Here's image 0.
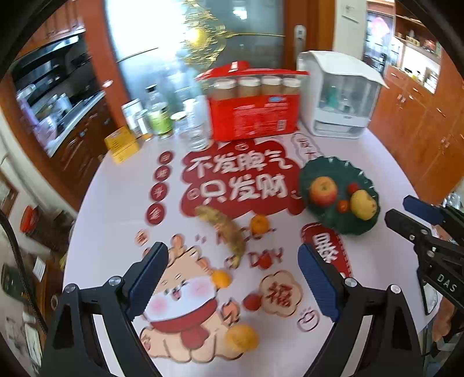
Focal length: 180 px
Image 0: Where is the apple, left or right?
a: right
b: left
a
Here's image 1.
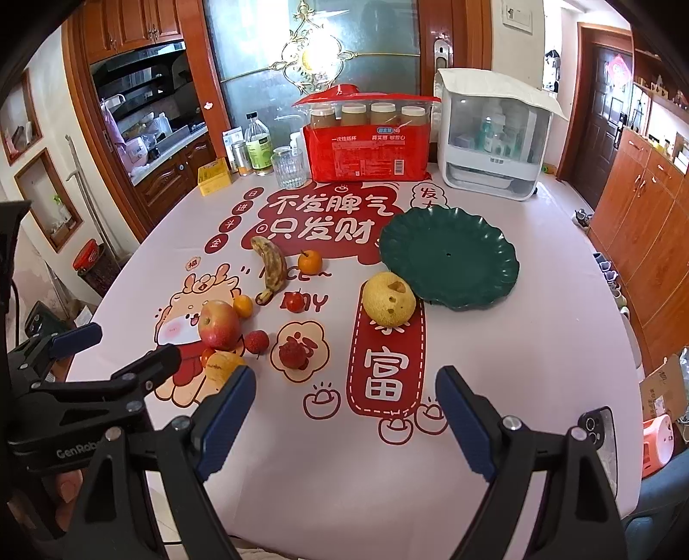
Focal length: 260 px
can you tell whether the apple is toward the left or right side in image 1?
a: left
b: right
a
